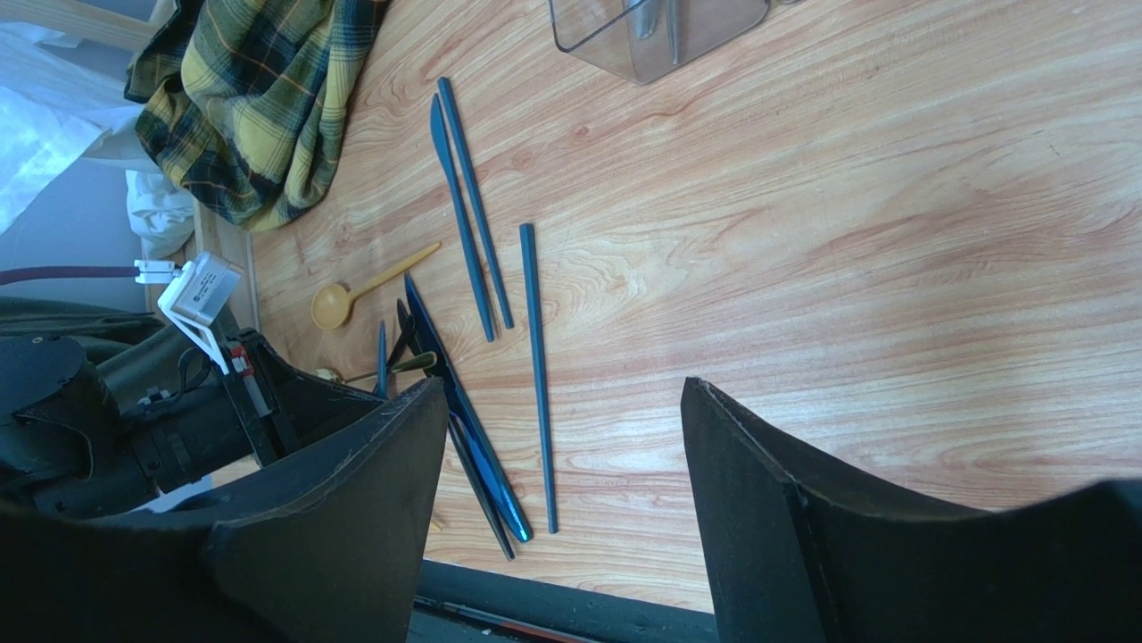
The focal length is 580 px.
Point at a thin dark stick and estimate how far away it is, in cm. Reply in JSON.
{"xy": [525, 229], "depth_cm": 35.2}
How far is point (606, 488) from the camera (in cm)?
32.2
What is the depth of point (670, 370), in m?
0.292
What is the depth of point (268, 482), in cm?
8.2
